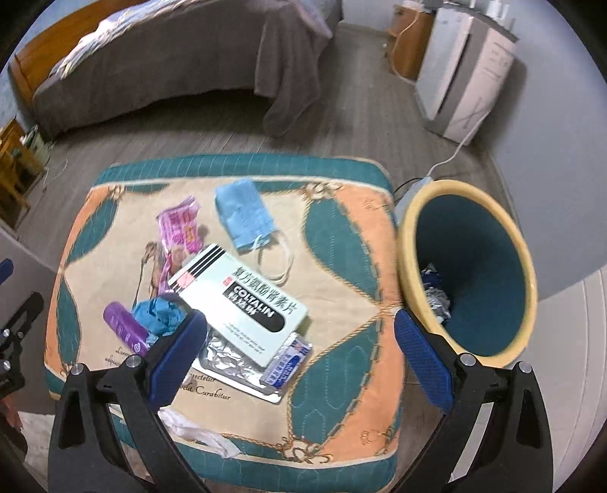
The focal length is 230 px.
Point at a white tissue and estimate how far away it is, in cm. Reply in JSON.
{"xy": [197, 430], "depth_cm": 15.6}
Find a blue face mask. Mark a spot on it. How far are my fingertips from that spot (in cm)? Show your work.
Where the fingertips would meet: pixel (302, 312), depth ≈ 12.9 cm
Blue face mask: pixel (243, 214), depth ≈ 25.2 cm
Ahead = object depth − fingertip depth = 25.2 − 12.9 = 12.3 cm
Right of the fingertips ≈ -6.4 cm
Down from the fingertips ≈ -7.4 cm
Distance = √(ahead² + right² + down²) = √(12.3² + (-6.4)² + (-7.4)²) = 15.7 cm
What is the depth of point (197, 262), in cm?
22.4
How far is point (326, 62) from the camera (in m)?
1.05
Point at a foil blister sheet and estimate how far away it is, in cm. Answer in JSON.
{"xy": [231, 364], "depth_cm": 19.3}
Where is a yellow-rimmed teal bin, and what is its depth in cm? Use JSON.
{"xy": [470, 266], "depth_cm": 34.7}
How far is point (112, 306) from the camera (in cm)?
19.3
